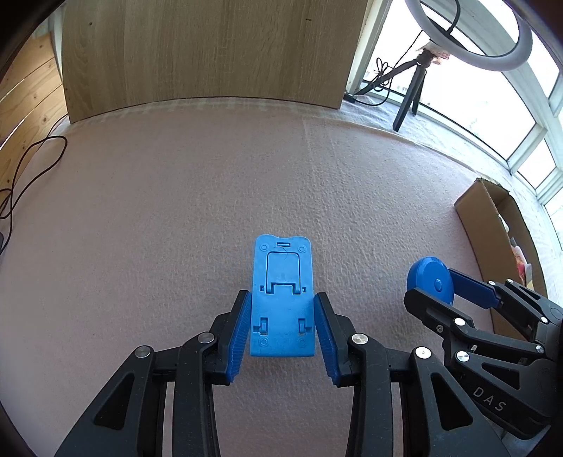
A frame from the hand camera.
Prompt: in the picture how much farther away the spot at <138, 284> is than the spot at <451, 333>
(Unit: cm) Round it.
Response: 6

Prompt: What is the direct line distance between the spot at <351, 392> and the spot at <451, 333>, in cm? Round it.
Response: 9

Prompt: Could you estimate how far the spot at <330, 287> is from the camera, in cm? Round it.
Response: 16

Prompt: Report the depth value at the spot at <435, 125>. (Unit: cm) Round it.
Response: 42

